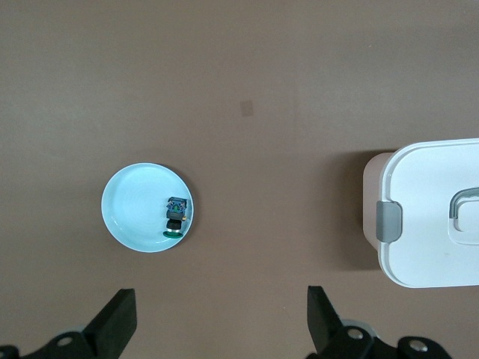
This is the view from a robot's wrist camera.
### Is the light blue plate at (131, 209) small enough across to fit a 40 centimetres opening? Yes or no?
yes

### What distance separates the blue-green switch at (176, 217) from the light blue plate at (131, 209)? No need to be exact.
About 10 centimetres apart.

